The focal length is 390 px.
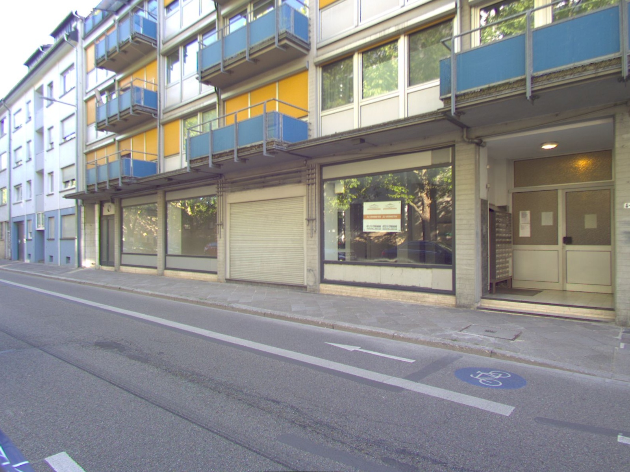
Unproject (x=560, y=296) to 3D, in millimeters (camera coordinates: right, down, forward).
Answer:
(5534, 1336, 9117)

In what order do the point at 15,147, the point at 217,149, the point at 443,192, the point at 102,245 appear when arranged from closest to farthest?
the point at 217,149 → the point at 443,192 → the point at 102,245 → the point at 15,147

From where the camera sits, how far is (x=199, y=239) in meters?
21.4

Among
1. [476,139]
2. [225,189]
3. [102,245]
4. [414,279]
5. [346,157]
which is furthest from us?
[102,245]

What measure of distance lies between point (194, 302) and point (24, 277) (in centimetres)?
1449

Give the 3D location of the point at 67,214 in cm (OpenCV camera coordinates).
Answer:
(-1443, -122, 2231)

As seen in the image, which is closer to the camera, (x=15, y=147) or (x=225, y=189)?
(x=225, y=189)

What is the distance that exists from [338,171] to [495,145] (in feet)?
11.8

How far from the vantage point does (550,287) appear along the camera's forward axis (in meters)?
9.25

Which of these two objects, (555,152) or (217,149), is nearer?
(555,152)

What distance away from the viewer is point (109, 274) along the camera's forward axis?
684 inches

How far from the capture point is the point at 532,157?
31.1 ft

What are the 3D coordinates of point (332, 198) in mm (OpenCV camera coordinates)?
(478, -1003, 10803)

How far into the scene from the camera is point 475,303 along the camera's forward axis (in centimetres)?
789

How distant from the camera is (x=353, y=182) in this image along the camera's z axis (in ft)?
34.7

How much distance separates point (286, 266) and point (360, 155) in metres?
3.76

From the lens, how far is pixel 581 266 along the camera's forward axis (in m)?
8.91

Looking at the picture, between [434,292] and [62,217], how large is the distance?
23.1m

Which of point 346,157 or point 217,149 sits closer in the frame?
point 346,157

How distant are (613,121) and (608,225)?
2.66 m

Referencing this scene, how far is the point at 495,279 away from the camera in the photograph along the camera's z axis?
8.36m

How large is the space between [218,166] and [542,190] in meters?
8.35

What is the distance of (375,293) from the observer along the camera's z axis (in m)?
9.38
